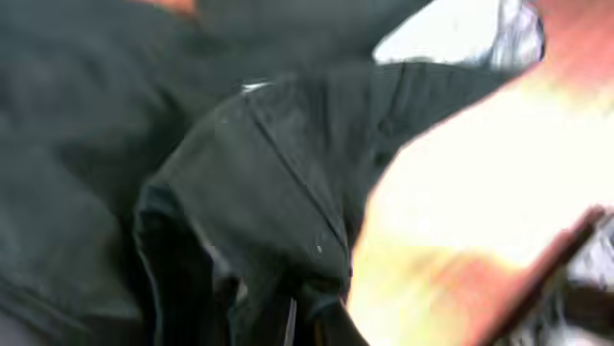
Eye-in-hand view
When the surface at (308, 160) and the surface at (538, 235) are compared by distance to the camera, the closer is the surface at (308, 160).
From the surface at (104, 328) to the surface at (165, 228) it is 8.2 cm.
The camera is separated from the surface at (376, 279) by 34.4 cm.
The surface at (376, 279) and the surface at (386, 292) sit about 2.1 cm from each other.
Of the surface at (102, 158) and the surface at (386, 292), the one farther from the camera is the surface at (386, 292).
